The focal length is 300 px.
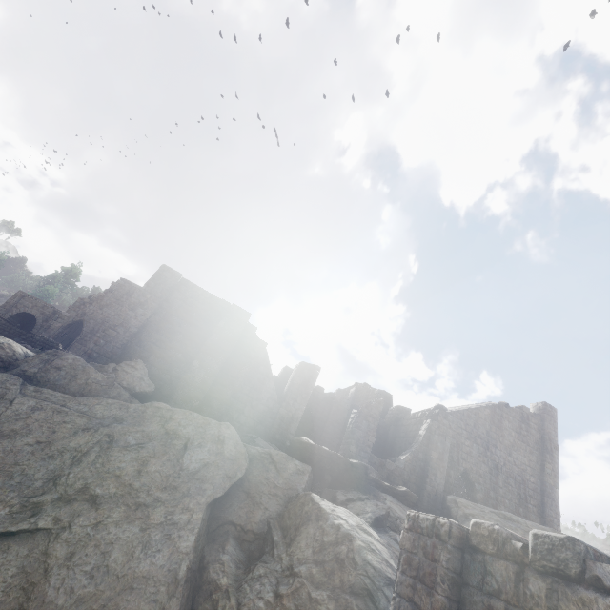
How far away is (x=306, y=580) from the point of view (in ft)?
25.3

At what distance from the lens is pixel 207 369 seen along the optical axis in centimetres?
1644

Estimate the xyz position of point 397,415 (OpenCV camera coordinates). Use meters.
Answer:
(7.61, 9.01, 24.97)

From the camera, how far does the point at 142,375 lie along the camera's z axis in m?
13.6

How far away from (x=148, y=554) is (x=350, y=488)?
29.8 ft

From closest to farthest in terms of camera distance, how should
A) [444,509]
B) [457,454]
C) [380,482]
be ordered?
[380,482], [444,509], [457,454]

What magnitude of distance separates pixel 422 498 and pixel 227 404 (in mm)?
12664

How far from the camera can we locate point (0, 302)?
6234 cm

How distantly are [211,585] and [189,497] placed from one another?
2352mm

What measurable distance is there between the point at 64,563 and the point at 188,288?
13090mm

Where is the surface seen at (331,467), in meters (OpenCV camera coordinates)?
(1.19, 7.36, 13.80)

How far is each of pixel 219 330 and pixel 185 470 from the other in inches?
336

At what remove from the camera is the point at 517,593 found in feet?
13.2

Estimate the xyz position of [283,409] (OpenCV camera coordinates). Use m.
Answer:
(-1.20, 5.82, 17.02)

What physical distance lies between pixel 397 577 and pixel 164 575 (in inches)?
237

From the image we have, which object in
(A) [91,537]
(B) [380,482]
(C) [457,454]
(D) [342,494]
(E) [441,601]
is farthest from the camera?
(C) [457,454]

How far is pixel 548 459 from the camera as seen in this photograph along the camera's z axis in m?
22.2

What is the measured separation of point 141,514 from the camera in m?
8.67

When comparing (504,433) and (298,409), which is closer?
(298,409)

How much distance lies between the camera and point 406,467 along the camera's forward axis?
18516mm

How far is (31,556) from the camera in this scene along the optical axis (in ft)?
24.5

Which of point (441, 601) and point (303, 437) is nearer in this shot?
point (441, 601)

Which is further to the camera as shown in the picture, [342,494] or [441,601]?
[342,494]
